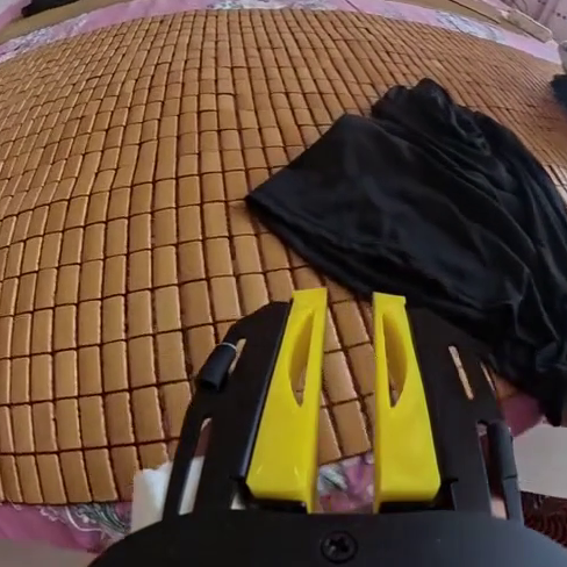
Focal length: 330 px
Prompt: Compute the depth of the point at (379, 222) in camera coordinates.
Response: From the lens, the point at (379, 222) is about 30.3cm away.

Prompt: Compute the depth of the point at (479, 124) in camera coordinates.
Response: From the lens, the point at (479, 124) is about 39.8cm away.

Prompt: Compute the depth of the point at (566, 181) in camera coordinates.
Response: From the lens, the point at (566, 181) is about 38.0cm away.

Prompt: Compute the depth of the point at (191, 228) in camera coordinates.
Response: From the lens, the point at (191, 228) is about 30.1cm away.

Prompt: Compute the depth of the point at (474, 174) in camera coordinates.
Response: From the lens, the point at (474, 174) is about 34.6cm away.

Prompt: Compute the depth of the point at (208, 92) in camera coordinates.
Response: From the lens, the point at (208, 92) is about 40.8cm away.

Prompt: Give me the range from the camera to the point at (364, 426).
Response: The scene depth at the point at (364, 426) is 22.9cm.

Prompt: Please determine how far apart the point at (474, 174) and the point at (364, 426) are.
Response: A straight line from the point at (474, 174) to the point at (364, 426) would be 32.5cm long.

